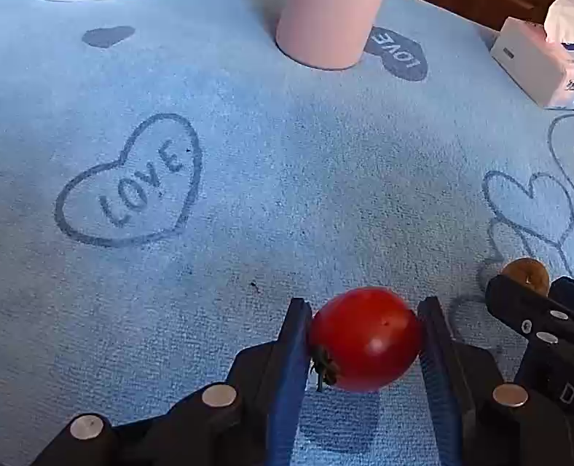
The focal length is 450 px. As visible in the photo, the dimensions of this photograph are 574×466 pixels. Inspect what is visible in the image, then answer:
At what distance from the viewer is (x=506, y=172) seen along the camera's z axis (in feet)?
0.83

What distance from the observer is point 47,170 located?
0.18 meters

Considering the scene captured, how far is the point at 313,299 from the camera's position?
0.18 m

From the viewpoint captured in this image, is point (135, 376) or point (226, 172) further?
point (226, 172)

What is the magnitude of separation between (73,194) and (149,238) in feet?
0.13

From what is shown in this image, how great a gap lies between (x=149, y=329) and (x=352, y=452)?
0.08 metres

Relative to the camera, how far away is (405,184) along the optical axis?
0.747 ft

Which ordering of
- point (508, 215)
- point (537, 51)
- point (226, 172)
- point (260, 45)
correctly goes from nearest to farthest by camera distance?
1. point (226, 172)
2. point (508, 215)
3. point (260, 45)
4. point (537, 51)

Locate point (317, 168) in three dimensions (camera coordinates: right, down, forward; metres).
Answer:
(0.015, -0.032, 0.221)

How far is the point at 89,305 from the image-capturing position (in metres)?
0.15

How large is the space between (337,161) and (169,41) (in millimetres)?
136

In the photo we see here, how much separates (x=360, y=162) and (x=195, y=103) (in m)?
0.09

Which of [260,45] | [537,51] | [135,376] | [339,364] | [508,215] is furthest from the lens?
[537,51]

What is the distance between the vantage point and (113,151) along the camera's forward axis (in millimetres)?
196

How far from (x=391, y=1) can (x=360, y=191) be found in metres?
0.28

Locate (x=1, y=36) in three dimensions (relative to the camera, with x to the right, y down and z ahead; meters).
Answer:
(-0.190, -0.117, 0.224)

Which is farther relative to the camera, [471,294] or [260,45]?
[260,45]

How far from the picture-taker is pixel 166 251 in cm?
17.3

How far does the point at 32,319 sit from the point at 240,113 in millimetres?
148

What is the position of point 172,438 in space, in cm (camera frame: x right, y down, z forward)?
(-2.1, 3.5, 6.9)

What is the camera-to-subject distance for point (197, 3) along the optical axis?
305 millimetres

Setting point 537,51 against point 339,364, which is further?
point 537,51

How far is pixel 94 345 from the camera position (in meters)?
0.14
